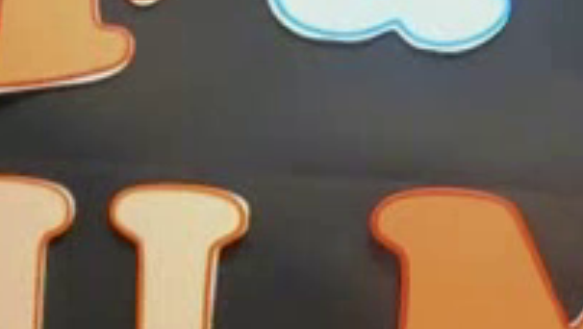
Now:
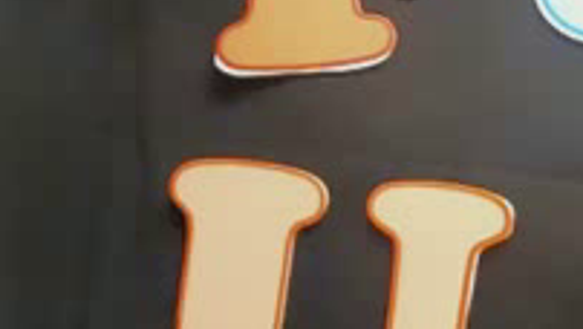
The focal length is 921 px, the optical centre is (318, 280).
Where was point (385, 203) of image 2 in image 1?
[126, 208]
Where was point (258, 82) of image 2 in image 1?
[5, 98]
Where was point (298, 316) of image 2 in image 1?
[54, 323]
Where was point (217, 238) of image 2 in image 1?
out of view
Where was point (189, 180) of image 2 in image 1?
out of view
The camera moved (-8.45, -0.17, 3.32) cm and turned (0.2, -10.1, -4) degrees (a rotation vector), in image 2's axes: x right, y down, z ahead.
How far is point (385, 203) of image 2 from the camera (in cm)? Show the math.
Match in image 1: (126, 208)
Lens distortion: too large to triangulate
Depth: about 87.2 cm
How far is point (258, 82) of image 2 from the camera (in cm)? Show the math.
Match in image 1: (5, 98)
Lens distortion: too large to triangulate
Depth: about 90.3 cm
